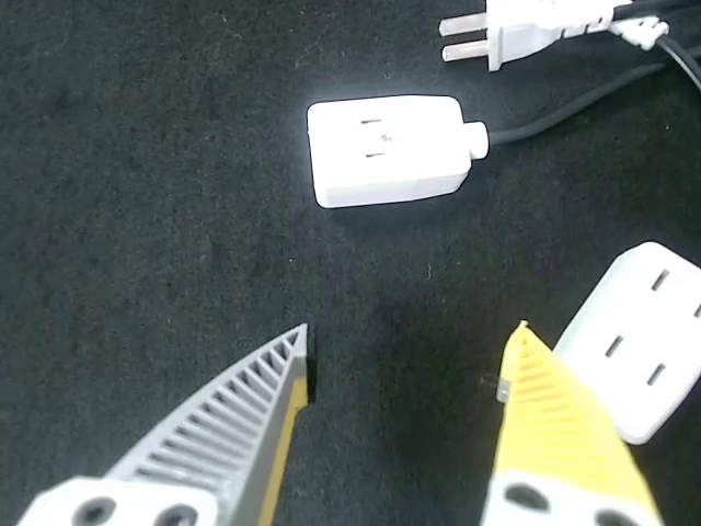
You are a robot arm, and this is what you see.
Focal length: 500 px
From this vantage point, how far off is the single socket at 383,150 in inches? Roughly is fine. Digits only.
6
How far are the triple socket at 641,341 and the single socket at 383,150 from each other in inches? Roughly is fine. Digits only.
3
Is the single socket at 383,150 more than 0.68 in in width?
yes
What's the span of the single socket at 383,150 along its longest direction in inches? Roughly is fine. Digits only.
2
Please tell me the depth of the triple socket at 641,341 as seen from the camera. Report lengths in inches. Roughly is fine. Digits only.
5
